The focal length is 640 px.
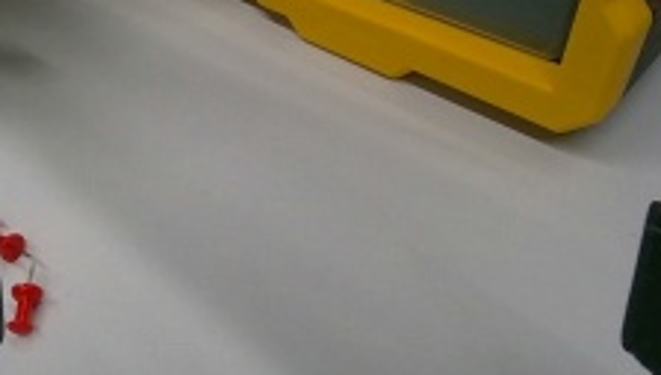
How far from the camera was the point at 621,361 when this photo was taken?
174 millimetres

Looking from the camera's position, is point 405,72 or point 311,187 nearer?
point 311,187

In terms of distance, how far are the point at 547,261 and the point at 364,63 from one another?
110mm

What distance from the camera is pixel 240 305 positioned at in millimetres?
183

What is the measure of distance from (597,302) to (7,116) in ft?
0.714

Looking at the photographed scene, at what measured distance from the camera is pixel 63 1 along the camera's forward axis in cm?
30.9

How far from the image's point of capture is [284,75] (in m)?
0.263

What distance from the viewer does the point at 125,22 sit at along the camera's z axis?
29.3 cm

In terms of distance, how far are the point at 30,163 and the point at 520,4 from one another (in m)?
0.181

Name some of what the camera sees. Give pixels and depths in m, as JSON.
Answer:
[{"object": "pins", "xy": [28, 296], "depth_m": 0.178}, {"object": "table", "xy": [243, 258], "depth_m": 0.195}]

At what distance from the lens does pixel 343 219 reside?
20.7cm

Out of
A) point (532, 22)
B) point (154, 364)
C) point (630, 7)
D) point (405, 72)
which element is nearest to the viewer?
point (154, 364)

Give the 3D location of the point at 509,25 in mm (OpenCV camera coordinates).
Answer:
(61, -57, 231)

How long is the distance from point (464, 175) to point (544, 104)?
0.116 ft

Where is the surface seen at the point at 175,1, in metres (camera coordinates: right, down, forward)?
(-0.077, -0.092, 0.306)

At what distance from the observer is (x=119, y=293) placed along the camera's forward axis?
18.4 cm

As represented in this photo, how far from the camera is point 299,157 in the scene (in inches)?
8.95

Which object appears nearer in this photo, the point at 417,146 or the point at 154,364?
the point at 154,364
